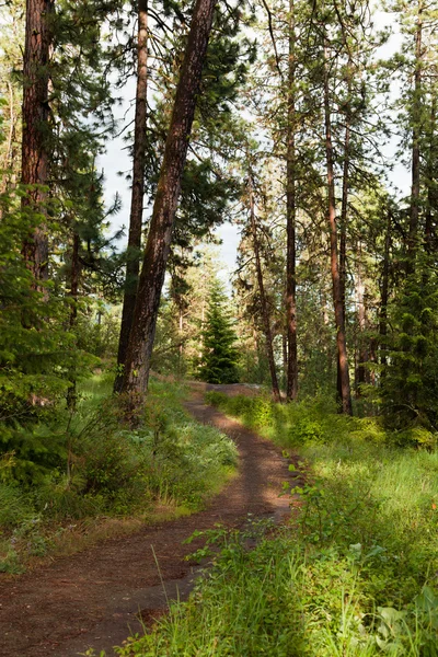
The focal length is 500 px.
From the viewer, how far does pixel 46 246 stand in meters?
9.70

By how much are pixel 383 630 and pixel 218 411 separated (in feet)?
65.7

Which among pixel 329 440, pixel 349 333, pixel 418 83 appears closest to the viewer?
pixel 329 440

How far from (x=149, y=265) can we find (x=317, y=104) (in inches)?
457

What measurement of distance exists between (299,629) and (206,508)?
5265 mm

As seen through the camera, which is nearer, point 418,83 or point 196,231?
point 196,231

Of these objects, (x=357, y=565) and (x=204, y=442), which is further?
(x=204, y=442)

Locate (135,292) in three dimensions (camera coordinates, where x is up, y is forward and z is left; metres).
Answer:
(0.92, 12.87, 2.16)

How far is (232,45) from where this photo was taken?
40.6ft

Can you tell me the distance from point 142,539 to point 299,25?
17608 mm

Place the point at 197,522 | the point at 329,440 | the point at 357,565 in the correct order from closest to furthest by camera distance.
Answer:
1. the point at 357,565
2. the point at 197,522
3. the point at 329,440

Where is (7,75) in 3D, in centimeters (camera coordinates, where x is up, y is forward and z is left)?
(938, 1848, 784)

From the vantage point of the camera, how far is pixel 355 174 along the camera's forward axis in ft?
62.7

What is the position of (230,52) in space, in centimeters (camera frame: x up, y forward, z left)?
(694, 1253, -29)

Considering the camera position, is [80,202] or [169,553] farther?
[80,202]

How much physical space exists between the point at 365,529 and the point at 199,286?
163 ft

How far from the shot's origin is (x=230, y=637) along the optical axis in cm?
302

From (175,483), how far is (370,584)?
5330 mm

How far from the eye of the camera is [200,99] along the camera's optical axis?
491 inches

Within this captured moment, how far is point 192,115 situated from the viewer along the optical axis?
984 cm

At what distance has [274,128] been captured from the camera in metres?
18.4

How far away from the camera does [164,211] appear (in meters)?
9.70

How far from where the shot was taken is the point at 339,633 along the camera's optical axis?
2939mm
